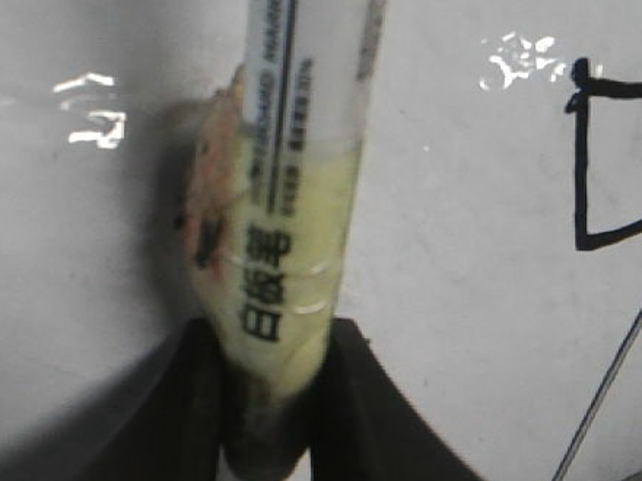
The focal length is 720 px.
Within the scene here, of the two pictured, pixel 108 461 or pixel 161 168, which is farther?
pixel 161 168

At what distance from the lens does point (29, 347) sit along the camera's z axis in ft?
0.332

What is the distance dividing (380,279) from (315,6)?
76 mm

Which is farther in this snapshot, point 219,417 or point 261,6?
point 219,417

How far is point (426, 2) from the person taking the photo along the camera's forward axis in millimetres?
122

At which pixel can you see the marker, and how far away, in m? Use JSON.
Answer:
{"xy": [301, 127], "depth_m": 0.073}

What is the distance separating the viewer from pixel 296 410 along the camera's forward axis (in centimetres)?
9.7

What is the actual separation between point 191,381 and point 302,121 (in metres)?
0.039

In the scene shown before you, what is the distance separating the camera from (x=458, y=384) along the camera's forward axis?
0.528ft

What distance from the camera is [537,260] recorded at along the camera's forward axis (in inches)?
6.47

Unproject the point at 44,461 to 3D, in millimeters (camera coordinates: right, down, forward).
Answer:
(-41, 32, 108)

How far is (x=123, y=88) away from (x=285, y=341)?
0.041m

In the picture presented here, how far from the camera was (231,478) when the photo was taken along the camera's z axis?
103 mm

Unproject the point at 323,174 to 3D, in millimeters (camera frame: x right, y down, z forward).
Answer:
(0, -7, 77)

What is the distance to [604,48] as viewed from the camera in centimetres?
15.6

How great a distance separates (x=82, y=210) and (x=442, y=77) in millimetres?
69

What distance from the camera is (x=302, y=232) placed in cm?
8.1

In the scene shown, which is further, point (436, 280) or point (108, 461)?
point (436, 280)
